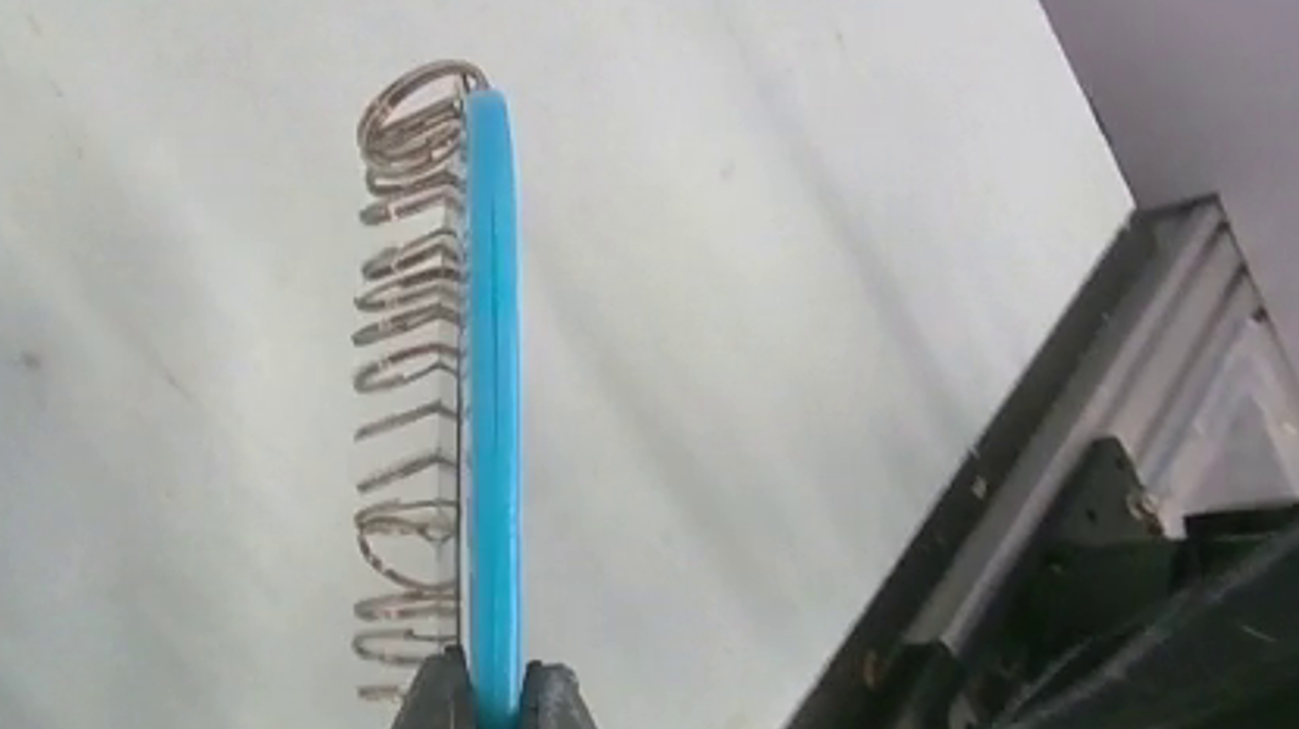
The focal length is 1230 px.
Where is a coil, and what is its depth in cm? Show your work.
Position in the image: (411, 298)
Opposite edges: (395, 700), (424, 66)
Span in pixels = sqrt((424 - 395)^2 + (700 - 66)^2) = 635 px
Actual span ≈ 19.1 cm
Distance from the camera = focal length * actual span / span in pixels = 1230 * 19.1 / 635 = 37.0 cm
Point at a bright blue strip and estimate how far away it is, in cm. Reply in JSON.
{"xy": [492, 474], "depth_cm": 13.4}
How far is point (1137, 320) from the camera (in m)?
0.621
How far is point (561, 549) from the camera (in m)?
0.382
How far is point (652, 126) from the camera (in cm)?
42.8
